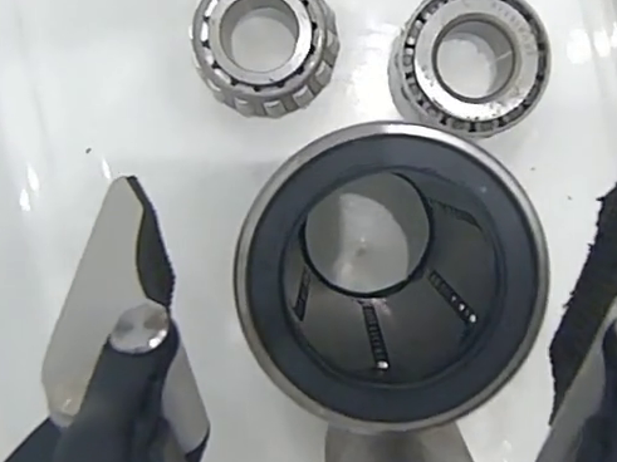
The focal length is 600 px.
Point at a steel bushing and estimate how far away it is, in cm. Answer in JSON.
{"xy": [256, 85], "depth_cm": 14.7}
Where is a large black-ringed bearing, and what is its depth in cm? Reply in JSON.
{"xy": [419, 155], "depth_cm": 10.2}
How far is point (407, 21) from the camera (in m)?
0.152
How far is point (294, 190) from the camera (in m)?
0.100
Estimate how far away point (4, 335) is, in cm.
16.0
